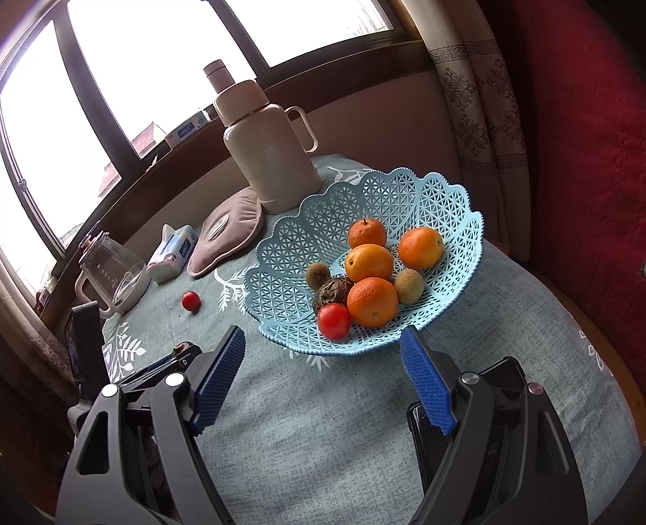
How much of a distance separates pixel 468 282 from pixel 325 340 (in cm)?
11.2

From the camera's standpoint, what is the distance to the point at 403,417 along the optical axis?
13.4 cm

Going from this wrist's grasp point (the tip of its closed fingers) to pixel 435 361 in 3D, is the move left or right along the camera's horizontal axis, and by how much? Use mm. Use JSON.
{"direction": "right", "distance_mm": 43}

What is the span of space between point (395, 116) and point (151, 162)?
793mm

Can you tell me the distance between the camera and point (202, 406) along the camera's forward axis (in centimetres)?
6.7

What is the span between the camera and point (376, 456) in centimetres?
12.2

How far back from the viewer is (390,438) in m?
0.128

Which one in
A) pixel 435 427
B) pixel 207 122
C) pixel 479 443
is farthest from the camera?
pixel 207 122

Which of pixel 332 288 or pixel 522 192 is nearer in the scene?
pixel 332 288

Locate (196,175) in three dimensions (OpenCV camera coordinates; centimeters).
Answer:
(-33.5, -24.4, 58.1)

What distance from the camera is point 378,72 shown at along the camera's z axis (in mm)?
555

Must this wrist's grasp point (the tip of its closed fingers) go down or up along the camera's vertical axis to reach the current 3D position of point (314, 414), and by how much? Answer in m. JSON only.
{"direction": "down", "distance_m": 0.075}

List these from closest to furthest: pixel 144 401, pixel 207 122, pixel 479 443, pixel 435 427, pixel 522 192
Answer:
pixel 479 443, pixel 144 401, pixel 435 427, pixel 207 122, pixel 522 192

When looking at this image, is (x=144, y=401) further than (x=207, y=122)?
No

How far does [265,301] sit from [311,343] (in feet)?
0.218

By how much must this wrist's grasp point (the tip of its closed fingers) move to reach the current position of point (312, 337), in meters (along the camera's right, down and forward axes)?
(-0.007, 0.020, 0.062)

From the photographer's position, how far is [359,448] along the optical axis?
0.425 ft

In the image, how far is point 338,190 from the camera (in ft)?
0.945

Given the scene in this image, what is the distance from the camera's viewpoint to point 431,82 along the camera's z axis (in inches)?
23.68

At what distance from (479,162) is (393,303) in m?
0.782

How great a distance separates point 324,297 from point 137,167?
81.5 centimetres

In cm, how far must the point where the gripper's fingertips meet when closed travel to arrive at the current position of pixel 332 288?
8.0

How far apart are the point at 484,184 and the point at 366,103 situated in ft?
1.635

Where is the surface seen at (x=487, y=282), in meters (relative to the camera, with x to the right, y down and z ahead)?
(0.135, 0.014, 0.168)

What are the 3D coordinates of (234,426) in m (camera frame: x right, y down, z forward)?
(-0.076, 0.143, 0.176)

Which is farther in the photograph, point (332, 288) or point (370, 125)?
point (370, 125)

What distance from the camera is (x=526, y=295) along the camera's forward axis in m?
0.141
